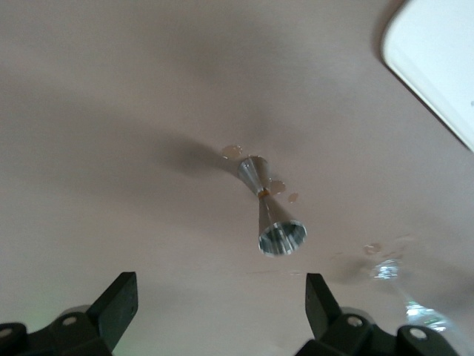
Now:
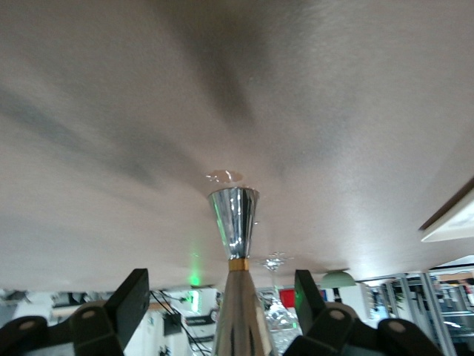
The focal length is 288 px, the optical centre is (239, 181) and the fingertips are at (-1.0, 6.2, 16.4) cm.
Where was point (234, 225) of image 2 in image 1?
[253, 176]
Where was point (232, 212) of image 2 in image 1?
[250, 172]
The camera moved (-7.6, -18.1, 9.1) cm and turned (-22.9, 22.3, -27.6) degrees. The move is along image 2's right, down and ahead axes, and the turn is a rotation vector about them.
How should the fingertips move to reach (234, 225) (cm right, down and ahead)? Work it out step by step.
Same point in image 1: (253, 176)
Lens distortion: small
Without the rotation = (253, 176) rotated by (22.9, -22.3, 27.6) degrees = (168, 32)
Parallax in y = 32 - 225 = -193 px
Pixels from centre = 32 - 181 = -149 px
Depth = (focal length * move down - pixels from centre * move ahead) / parallax = (288 * (-18.1) - (-149) * 9.1) / (-193) = (-5212.8 - (-1355.9)) / (-193) = -3856.9 / (-193) = 20.0 cm
Right of the camera = (x - centre x) * depth / focal length = (234 - 239) * 20.0 / 288 = -0.3 cm
Down from the camera = (y - centre y) * depth / focal length = (225 - 181) * 20.0 / 288 = 3.1 cm
Offset = (right, down, depth) - fingertips = (-0.3, 3.1, 20.0) - (-1.0, 6.2, 16.4) = (0.7, -3.1, 3.6) cm
Between the fingers? no
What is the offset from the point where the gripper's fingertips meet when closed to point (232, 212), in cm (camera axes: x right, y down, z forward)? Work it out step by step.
Same point in image 1: (250, 172)
Lens distortion: small
Without the rotation = (250, 172) rotated by (22.9, -22.3, 27.6) degrees = (167, 25)
Parallax in y = 25 - 212 = -187 px
Pixels from centre = 25 - 181 = -156 px
Depth = (focal length * move down - pixels from centre * move ahead) / parallax = (288 * (-18.1) - (-156) * 9.1) / (-187) = (-5212.8 - (-1419.6)) / (-187) = -3793.2 / (-187) = 20.3 cm
Right of the camera = (x - centre x) * depth / focal length = (232 - 239) * 20.3 / 288 = -0.5 cm
Down from the camera = (y - centre y) * depth / focal length = (212 - 181) * 20.3 / 288 = 2.2 cm
Offset = (right, down, depth) - fingertips = (-0.5, 2.2, 20.3) - (-1.0, 6.2, 16.4) = (0.5, -4.0, 3.9) cm
Between the fingers? no
